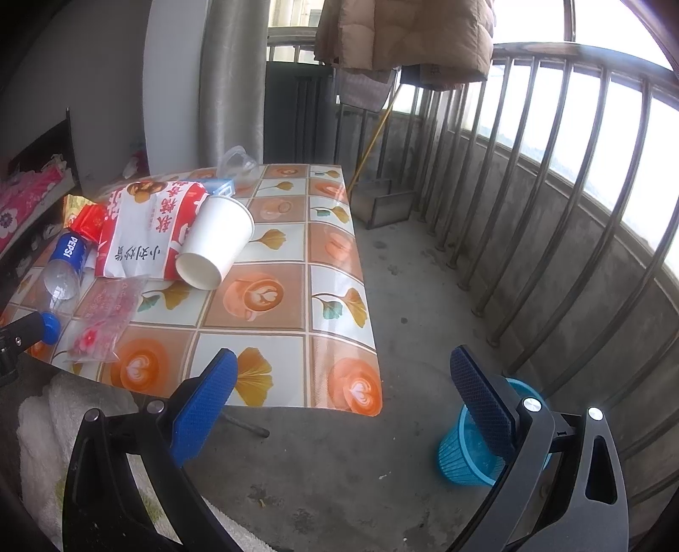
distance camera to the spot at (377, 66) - 26.5 inches
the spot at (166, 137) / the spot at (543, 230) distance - 59.0 inches
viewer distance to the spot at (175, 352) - 7.1 inches
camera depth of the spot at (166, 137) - 30.5 inches
